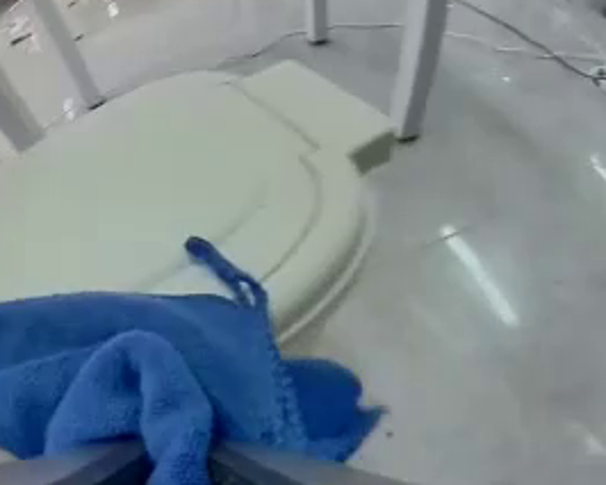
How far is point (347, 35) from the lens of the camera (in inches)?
41.96

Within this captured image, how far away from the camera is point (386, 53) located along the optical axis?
0.996m

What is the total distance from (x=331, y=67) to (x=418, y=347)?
30.27 inches

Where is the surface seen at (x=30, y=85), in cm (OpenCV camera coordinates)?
(-109.0, -71.9, 108.9)

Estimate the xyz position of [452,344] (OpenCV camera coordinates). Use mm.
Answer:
(234, 150, 533)

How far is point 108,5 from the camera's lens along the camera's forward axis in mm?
1521

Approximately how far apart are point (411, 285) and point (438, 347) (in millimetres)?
107

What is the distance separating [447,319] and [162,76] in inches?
39.82

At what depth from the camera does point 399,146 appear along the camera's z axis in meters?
0.765

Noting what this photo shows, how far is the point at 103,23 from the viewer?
135.4cm

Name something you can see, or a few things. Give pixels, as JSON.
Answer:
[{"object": "cloth", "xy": [137, 379]}, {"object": "bin", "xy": [124, 208]}]

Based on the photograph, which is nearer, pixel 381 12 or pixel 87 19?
pixel 381 12

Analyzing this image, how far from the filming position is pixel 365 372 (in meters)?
0.505

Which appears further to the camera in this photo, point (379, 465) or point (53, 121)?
point (53, 121)

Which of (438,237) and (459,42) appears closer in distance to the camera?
(438,237)

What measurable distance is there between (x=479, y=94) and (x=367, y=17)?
0.513m

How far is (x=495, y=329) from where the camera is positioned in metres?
0.549

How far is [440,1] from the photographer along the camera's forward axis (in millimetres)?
529
